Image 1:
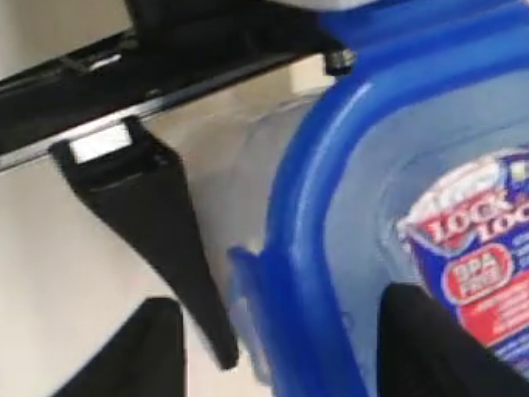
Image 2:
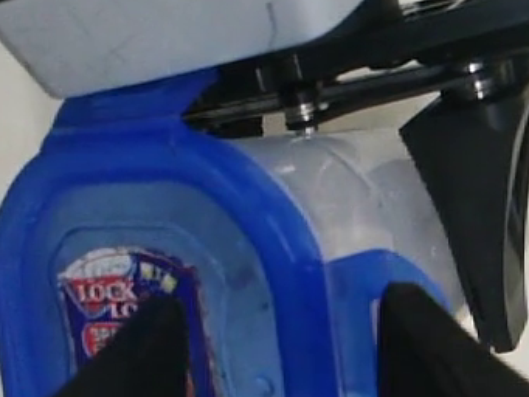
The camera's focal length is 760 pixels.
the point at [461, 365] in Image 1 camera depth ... 9.0 centimetres
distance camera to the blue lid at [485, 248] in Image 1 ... 14.0 centimetres
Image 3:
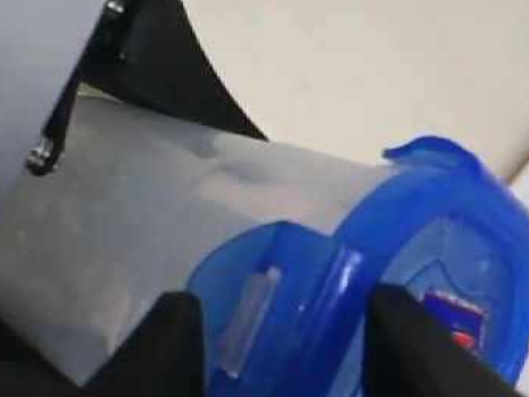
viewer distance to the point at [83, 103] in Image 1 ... 16.0 centimetres
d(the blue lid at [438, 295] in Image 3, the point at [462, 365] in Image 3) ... 4.4 centimetres
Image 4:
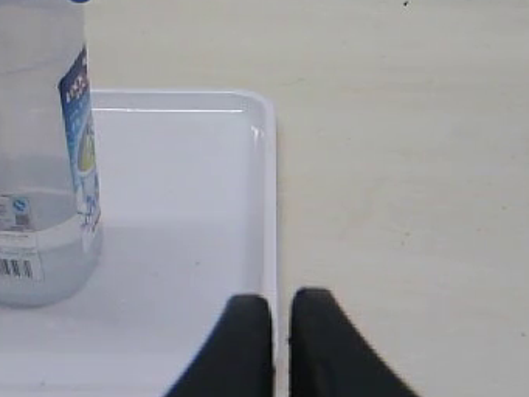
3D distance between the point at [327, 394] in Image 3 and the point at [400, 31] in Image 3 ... 22.6 centimetres
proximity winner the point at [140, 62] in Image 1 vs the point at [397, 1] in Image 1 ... the point at [397, 1] in Image 1
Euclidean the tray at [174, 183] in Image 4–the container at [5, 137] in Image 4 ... 16.3 centimetres
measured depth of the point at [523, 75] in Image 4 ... 58.5 centimetres
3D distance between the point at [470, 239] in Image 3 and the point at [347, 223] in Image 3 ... 2.9 centimetres
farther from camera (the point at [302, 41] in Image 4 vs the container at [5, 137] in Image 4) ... the point at [302, 41] in Image 4
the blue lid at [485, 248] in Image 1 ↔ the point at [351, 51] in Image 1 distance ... 4.3 centimetres
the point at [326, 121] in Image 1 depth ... 12.7 centimetres
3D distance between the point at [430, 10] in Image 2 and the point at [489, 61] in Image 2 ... 1.5 centimetres
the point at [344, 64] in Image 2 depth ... 14.5 centimetres
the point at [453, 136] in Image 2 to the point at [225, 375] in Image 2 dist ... 6.3 centimetres
